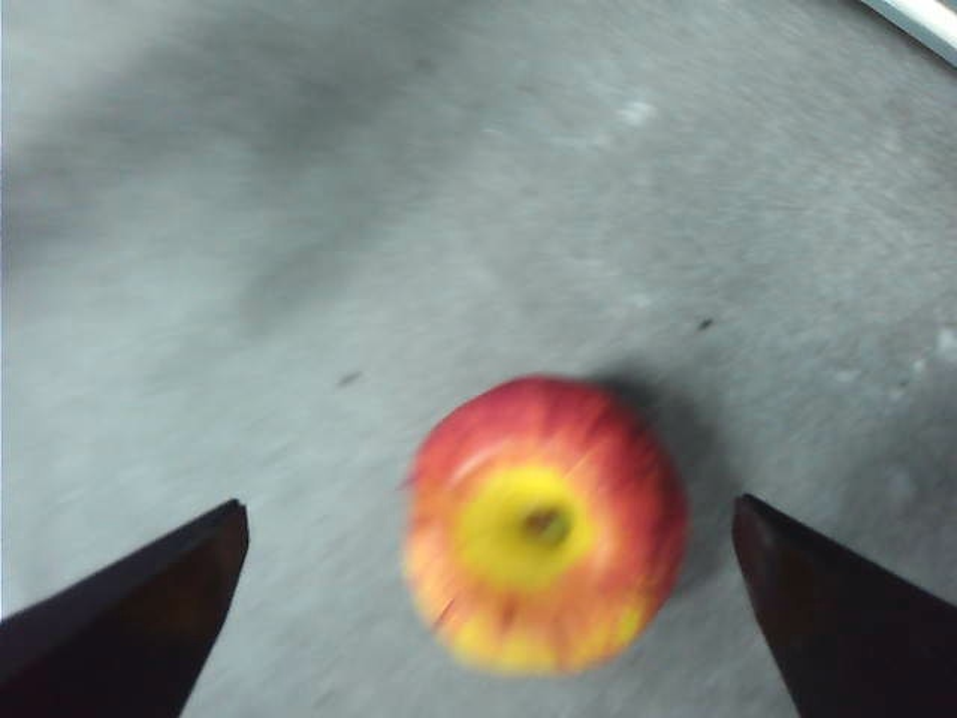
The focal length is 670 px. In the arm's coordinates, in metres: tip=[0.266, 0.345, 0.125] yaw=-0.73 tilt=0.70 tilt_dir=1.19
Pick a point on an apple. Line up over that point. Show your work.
Apple: pixel (546, 534)
Spot straight below the gripper: (533, 525)
Offset right in the image: about 0.003 m
Offset up in the image: about -0.002 m
Image right, in the arm's axes = (cos(yaw), sin(yaw)) = (cos(-0.73), sin(-0.73)) = (0.745, -0.667)
Image up, in the arm's axes = (-sin(yaw), cos(yaw)) = (0.667, 0.745)
Move = offset right * image right + offset up * image up = 0.003 * (0.745, -0.667) + (-0.002) * (0.667, 0.745) = (0.001, -0.003) m
Target = tip + move = (0.266, 0.345) + (0.001, -0.003) = (0.267, 0.342) m
Distance to move = sqrt(0.001^2 + (-0.003)^2) = 0.003 m
Lined up already (within 0.02 m)? 0.003 < 0.02, so yes
